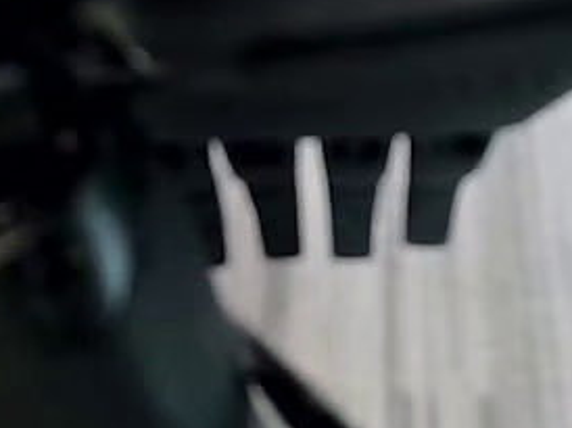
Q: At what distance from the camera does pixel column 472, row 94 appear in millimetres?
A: Along the camera's viewing axis, pixel column 472, row 94 is 62mm out.
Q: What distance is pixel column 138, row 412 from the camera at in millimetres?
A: The estimated depth of pixel column 138, row 412 from the camera is 77mm.
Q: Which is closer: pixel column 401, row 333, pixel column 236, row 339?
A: The nearer to the camera, of pixel column 401, row 333 and pixel column 236, row 339, is pixel column 236, row 339.
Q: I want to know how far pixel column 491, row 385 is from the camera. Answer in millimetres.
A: The image puts pixel column 491, row 385 at a depth of 586mm.
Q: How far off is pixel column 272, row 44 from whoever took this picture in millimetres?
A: The image puts pixel column 272, row 44 at a depth of 57mm.
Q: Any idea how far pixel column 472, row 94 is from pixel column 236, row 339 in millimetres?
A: As the crow flies, pixel column 472, row 94 to pixel column 236, row 339 is 57mm.
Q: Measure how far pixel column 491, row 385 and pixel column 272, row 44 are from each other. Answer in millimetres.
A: The Euclidean distance from pixel column 491, row 385 to pixel column 272, row 44 measures 593mm.
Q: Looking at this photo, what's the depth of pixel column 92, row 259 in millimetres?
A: Seen from the camera, pixel column 92, row 259 lies at a depth of 68mm.
